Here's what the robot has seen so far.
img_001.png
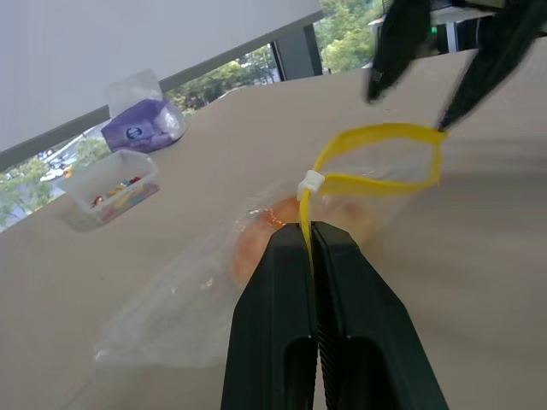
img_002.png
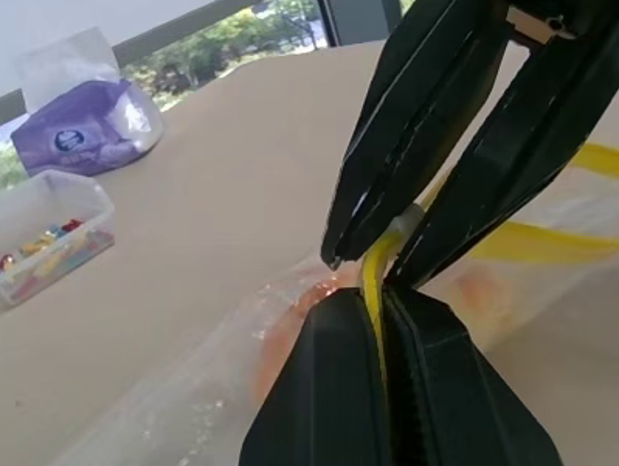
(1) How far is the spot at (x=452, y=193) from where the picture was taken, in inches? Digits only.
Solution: 4.1
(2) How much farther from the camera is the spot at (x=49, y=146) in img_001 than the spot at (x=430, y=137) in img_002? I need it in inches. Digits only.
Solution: 22.5
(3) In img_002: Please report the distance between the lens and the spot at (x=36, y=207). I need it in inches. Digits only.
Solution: 17.3
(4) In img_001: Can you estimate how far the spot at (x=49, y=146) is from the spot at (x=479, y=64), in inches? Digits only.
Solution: 30.3
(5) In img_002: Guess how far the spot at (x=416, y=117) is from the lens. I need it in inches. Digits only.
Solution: 4.3
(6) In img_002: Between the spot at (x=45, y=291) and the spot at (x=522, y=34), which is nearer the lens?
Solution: spot at (x=522, y=34)
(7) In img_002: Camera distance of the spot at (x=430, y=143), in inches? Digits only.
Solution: 4.3
